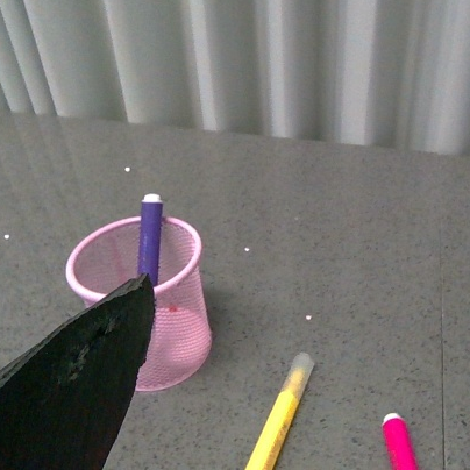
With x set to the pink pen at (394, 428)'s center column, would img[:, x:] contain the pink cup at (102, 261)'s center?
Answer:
no
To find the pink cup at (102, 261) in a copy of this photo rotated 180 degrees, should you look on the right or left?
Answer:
right
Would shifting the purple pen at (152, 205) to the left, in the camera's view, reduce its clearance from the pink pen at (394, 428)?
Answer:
no
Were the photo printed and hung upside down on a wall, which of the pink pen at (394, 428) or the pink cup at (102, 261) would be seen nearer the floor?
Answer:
the pink cup
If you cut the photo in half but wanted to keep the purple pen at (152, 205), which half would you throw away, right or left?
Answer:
right
